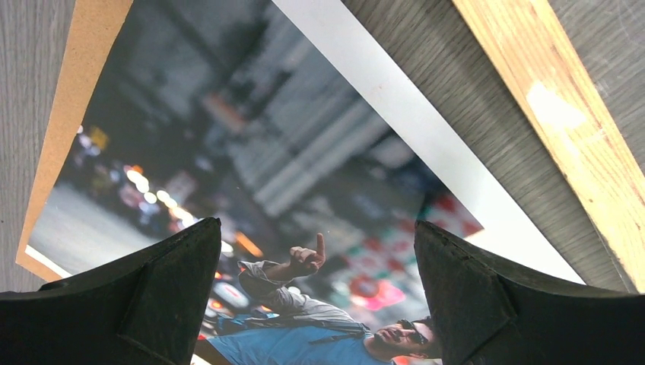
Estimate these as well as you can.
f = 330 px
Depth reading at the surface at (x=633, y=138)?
About 11.3 centimeters
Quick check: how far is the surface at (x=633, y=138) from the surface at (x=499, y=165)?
About 4.2 centimeters
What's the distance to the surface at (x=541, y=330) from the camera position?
About 6.3 centimeters
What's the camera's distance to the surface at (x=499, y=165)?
About 12.9 centimeters
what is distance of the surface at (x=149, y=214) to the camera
About 19.5 centimeters
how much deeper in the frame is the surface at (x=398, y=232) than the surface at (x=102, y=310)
About 8.8 centimeters
